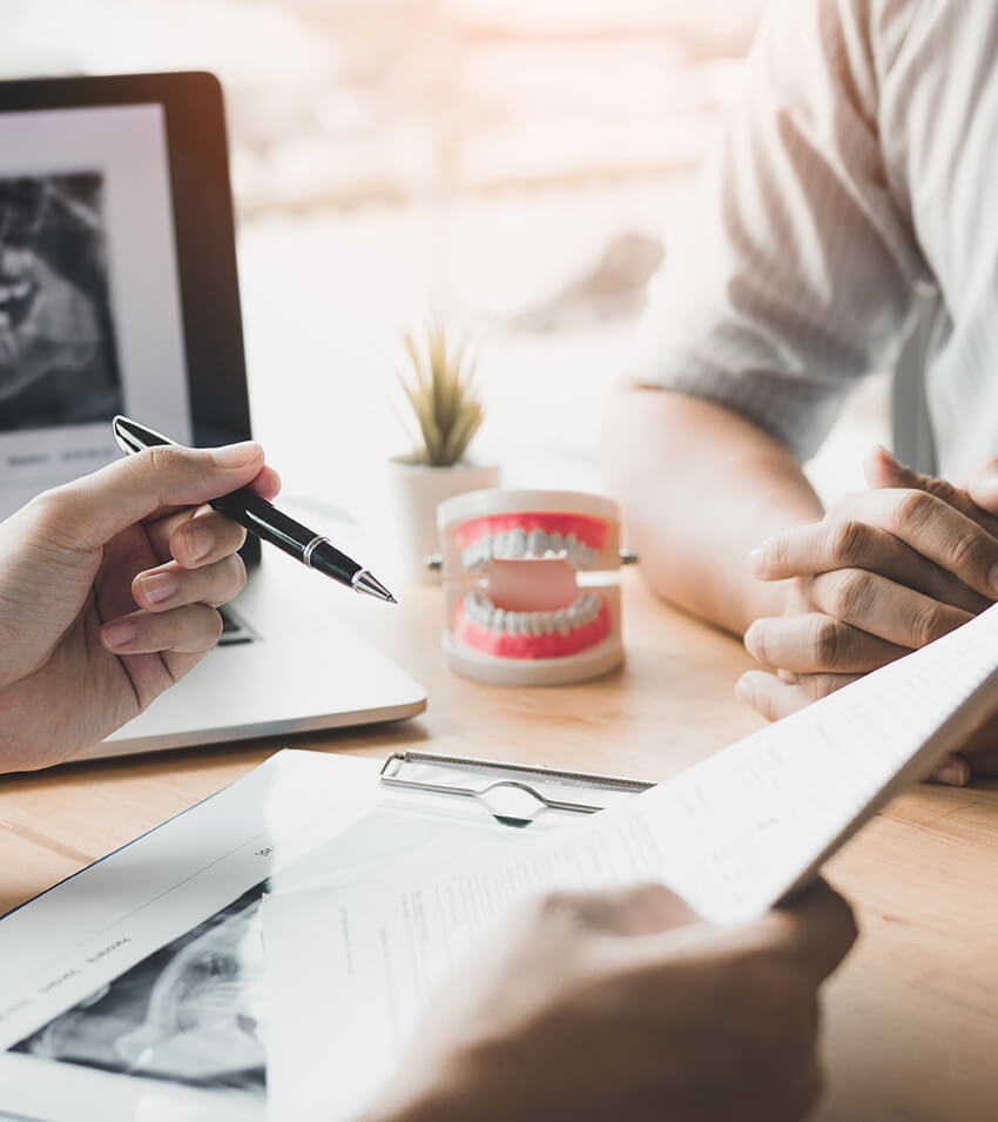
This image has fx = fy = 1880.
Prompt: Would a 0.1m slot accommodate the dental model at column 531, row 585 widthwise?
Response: yep

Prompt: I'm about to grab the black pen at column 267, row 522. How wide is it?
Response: 0.013m

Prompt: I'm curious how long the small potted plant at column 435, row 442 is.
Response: 0.131m

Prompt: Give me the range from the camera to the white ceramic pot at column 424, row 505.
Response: 0.960m

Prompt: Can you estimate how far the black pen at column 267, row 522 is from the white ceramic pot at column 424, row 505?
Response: 0.255m

